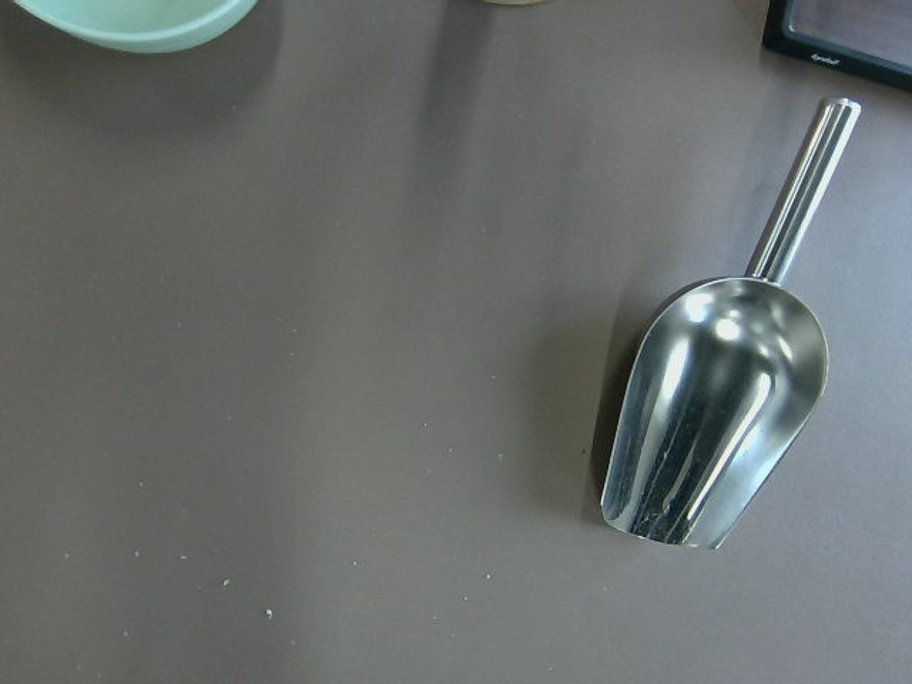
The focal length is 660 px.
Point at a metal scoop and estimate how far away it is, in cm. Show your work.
Position in the image: (730, 366)
Edges: (692, 286), (826, 375)
Span in pixels = √((826 − 692)² + (375 − 286)²) = 161 px
Physical span ≈ 8.2 cm
Depth = focal length × physical span ÷ span in pixels = 660 × 8.2 ÷ 161 = 33.6 cm
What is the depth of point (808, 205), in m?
0.317
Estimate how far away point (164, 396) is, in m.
0.328
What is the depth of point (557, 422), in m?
0.354
